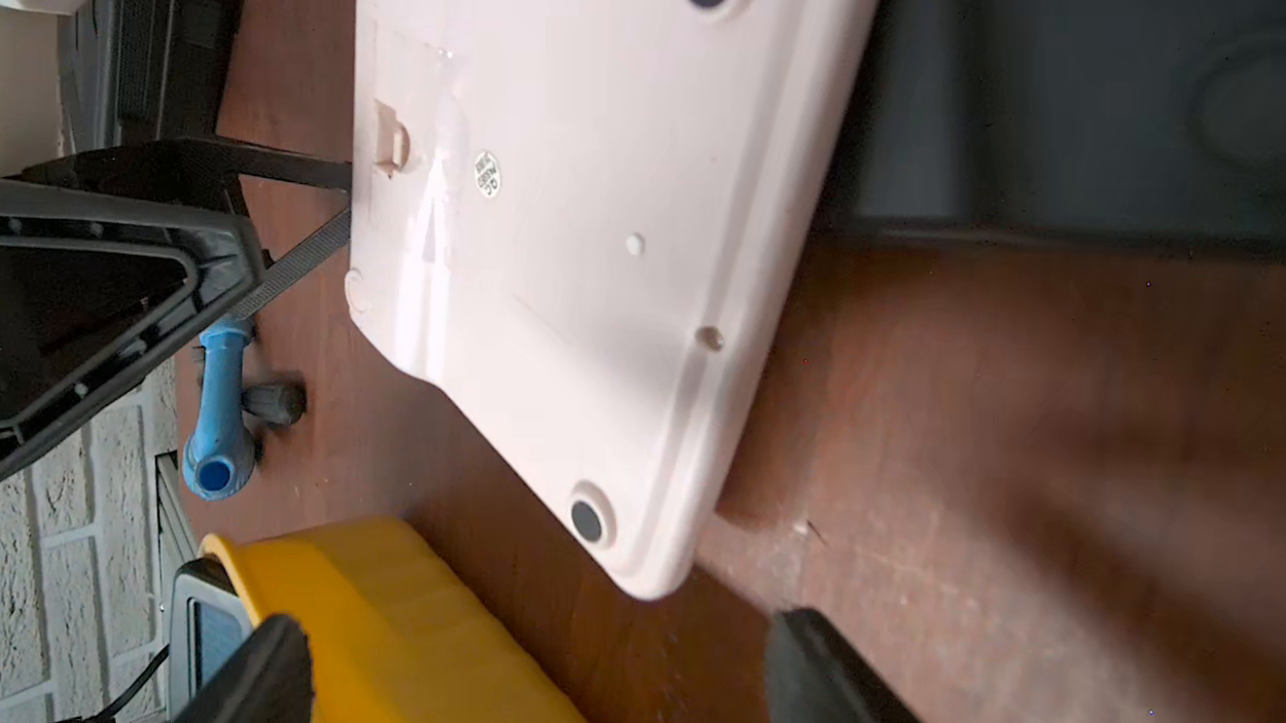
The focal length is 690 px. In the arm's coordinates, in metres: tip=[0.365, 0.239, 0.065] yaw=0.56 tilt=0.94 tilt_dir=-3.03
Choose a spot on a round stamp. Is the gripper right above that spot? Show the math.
Round stamp: pixel (488, 176)
Going straight down, the gripper lands at: (783, 528)
Gap right in the picture ≈ -0.048 m
Gap up in the picture ≈ 0.061 m
Picture right, in the arm's axes = (cos(yaw), sin(yaw)) = (cos(0.56), sin(0.56)) = (0.847, 0.531)
Picture up, in the arm's axes = (-sin(yaw), cos(yaw)) = (-0.531, 0.847)
Move = gap right * picture right + gap up * picture up = -0.048 * (0.847, 0.531) + 0.061 * (-0.531, 0.847) = (-0.073, 0.026) m
Target = tip + move = (0.365, 0.239) + (-0.073, 0.026) = (0.292, 0.265) m
Distance to move = sqrt((-0.073)^2 + 0.026^2) = 0.077 m
Lined up (within 0.02 m)? 0.077 >= 0.02, so no
